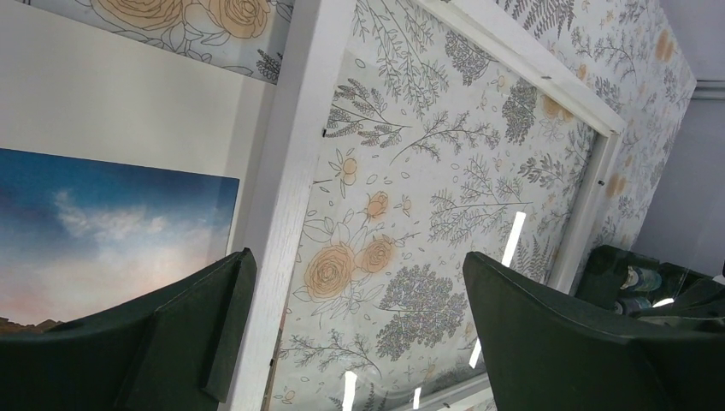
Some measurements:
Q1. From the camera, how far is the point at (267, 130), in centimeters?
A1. About 18.9 cm.

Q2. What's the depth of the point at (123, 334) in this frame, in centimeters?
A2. About 6.8 cm.

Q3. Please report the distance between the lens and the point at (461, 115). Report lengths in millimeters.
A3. About 285 mm.

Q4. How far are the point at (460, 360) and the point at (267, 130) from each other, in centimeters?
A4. About 33.0 cm.

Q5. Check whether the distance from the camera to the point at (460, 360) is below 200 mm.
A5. No.

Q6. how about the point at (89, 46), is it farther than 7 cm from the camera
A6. Yes.

